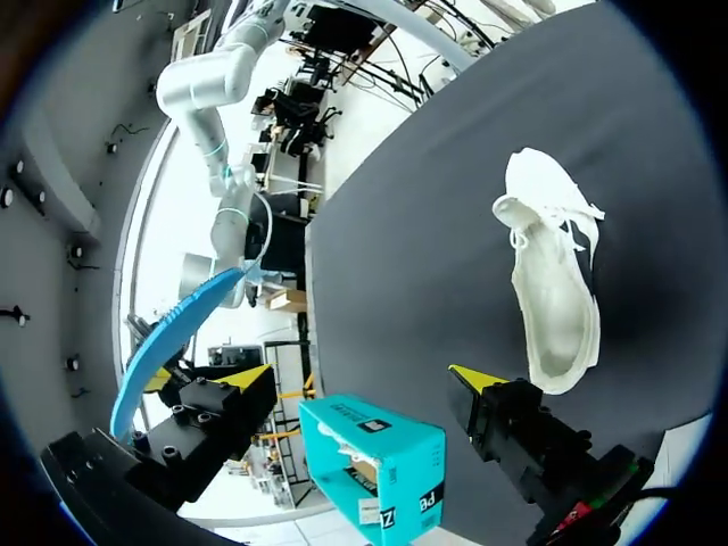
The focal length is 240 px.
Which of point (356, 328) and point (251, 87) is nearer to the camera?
point (356, 328)

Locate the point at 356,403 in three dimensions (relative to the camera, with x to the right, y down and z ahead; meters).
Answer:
(-0.014, 0.334, 0.585)

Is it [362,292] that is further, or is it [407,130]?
[362,292]

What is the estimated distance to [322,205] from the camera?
293.4 cm

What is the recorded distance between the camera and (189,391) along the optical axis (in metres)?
0.064

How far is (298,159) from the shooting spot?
3.587 m

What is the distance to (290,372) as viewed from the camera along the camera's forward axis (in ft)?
9.790

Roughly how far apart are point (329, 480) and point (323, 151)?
3.544 m

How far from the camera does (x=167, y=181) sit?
2.450 m

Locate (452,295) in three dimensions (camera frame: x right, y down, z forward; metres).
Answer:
(0.152, 0.027, 0.384)

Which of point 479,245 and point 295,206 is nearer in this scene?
point 479,245

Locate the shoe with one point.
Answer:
[552,295]

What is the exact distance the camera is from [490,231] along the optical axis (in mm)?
321

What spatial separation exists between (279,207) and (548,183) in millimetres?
2303

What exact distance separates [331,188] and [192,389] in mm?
2926

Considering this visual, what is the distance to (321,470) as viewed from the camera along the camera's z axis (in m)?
0.579

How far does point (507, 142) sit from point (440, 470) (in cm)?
58.9

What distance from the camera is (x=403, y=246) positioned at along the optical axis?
49.4 centimetres
